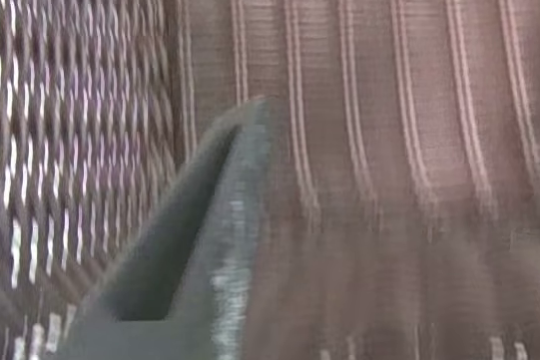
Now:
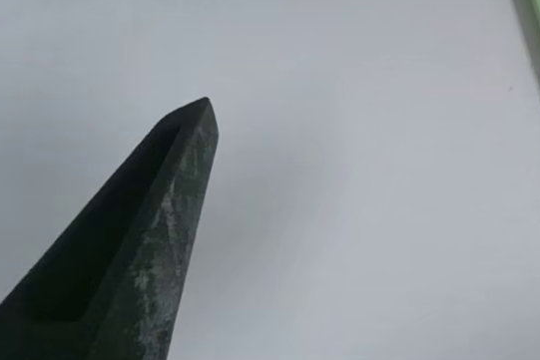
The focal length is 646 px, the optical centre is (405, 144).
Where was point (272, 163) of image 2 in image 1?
out of view
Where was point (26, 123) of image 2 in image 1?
out of view
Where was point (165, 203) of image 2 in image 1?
on the gripper
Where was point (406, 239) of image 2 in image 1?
out of view
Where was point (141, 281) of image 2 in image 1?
on the gripper
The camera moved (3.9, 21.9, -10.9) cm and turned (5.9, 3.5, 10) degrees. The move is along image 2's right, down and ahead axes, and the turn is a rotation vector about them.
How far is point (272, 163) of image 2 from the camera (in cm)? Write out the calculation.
Match in image 1: out of view, so can't triangulate
Depth by eye: about 32.0 cm
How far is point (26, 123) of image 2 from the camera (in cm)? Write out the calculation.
Match in image 1: out of view, so can't triangulate
Depth by eye: about 32.6 cm
